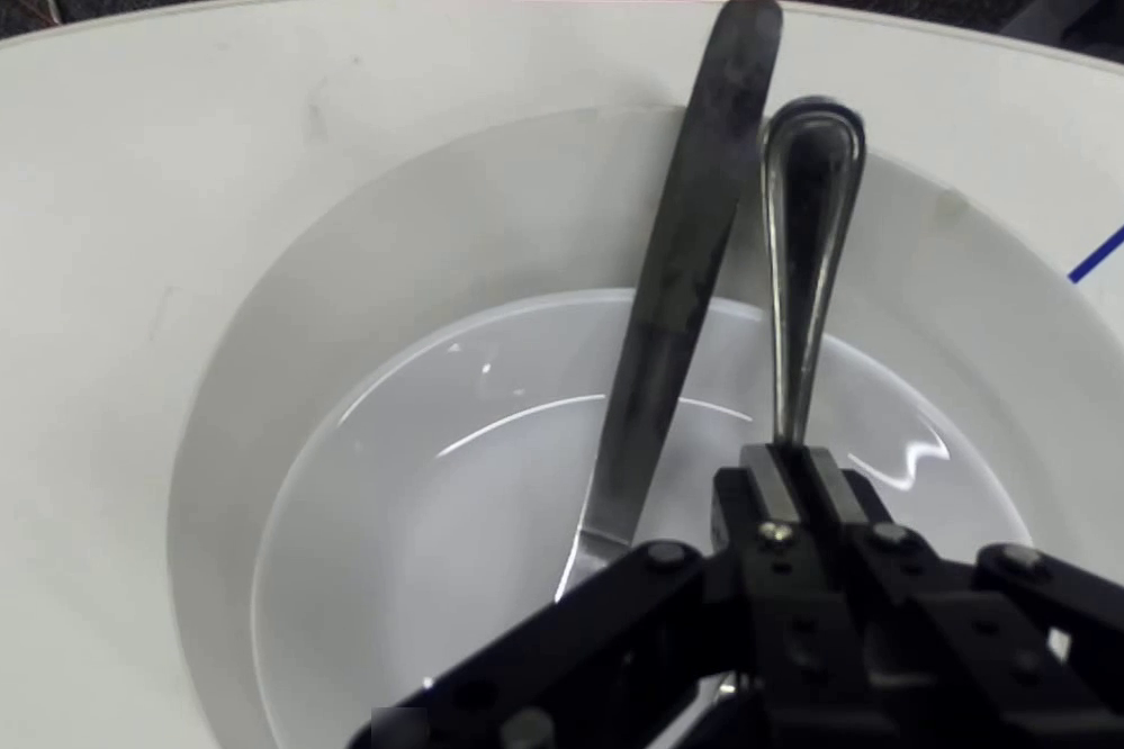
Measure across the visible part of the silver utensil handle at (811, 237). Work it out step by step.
True span ≈ 6.6 cm
Edge pixels: (804, 437), (816, 97)
Apparent span = √((816 - 804)² + (437 - 97)²) = 340 px
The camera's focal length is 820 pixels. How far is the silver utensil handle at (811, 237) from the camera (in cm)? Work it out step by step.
Depth = focal length × true span / apparent span = 820 × 6.6 / 340 = 15.9 cm
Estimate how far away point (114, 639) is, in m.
0.251
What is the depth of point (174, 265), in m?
0.216
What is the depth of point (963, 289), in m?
0.167
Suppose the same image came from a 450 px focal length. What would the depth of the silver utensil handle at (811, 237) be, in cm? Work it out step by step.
Depth = focal length × true span / apparent span = 450 × 6.6 / 340 = 8.7 cm
